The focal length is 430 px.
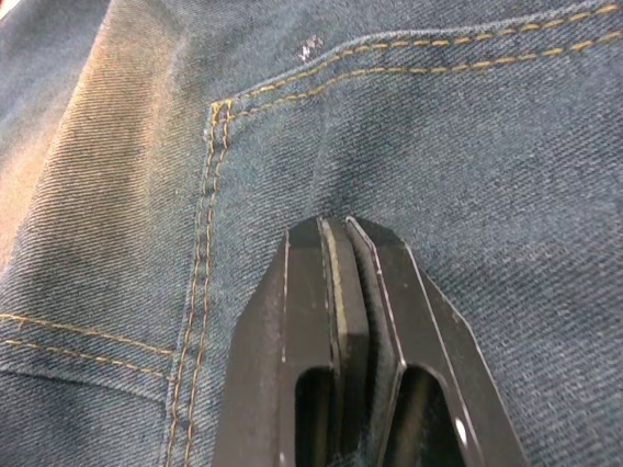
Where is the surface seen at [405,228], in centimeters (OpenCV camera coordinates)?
(2.0, -0.1, 9.0)

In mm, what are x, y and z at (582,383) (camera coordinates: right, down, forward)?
(42, 23, 67)

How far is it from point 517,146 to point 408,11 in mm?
41

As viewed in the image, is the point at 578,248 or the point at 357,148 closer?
the point at 578,248

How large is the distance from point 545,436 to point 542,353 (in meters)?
0.013

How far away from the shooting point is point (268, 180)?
0.107 m

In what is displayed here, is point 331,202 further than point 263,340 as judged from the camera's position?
Yes

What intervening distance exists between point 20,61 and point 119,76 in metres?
0.146

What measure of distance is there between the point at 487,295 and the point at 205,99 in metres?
0.098

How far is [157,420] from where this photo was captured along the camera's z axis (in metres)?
0.097

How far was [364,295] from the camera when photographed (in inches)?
2.70

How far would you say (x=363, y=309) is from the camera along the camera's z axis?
64 millimetres

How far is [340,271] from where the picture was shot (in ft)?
0.226

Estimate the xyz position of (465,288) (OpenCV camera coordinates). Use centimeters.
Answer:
(2.9, 1.0, 8.0)

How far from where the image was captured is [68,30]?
0.220 meters

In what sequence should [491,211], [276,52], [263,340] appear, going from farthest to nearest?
[276,52] → [491,211] → [263,340]

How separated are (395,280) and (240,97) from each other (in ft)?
0.257

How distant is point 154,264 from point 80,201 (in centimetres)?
2.8

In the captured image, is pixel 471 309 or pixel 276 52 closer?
pixel 471 309

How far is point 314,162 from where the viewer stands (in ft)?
0.333

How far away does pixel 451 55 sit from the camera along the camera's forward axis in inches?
3.54

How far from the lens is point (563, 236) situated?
73 mm

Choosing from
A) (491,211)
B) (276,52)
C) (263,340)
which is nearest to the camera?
(263,340)
